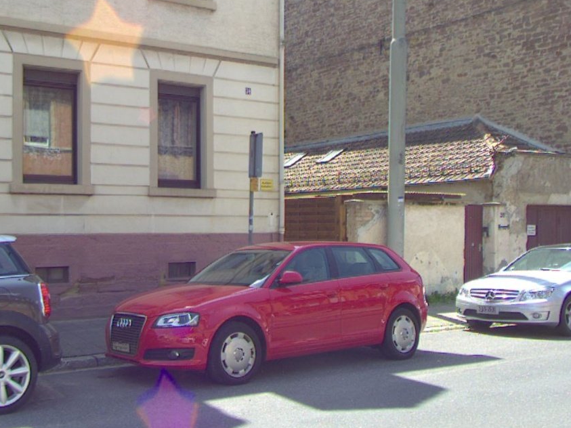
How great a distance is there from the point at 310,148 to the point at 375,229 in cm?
1251

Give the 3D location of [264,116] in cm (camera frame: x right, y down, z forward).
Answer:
(-43, -177, 1270)

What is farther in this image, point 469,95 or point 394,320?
point 469,95

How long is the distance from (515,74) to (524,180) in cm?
451

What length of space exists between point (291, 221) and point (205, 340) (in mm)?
8957

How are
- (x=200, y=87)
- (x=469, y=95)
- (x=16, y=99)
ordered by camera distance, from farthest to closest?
(x=469, y=95) > (x=200, y=87) > (x=16, y=99)

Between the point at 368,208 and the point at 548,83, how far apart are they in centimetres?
851

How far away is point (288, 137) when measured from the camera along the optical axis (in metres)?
28.2

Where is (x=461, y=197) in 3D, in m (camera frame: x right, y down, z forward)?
(4.37, -0.41, 18.08)

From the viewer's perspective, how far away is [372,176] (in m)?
20.5

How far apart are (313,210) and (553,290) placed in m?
5.22

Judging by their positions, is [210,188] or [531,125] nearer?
[210,188]

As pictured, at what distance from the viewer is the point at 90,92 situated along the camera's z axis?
10470 mm

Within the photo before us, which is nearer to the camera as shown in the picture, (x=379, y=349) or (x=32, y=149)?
(x=379, y=349)

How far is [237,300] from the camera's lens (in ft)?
22.6

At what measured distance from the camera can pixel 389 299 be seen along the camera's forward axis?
842 centimetres

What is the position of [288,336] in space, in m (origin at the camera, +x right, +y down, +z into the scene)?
(0.01, 1.26, 7.22)

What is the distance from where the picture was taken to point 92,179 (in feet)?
34.4

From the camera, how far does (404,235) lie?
14957 mm

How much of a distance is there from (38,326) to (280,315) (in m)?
2.64

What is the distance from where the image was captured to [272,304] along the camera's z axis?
7.12m

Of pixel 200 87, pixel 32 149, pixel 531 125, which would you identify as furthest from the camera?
pixel 531 125

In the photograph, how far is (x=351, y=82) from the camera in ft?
83.6
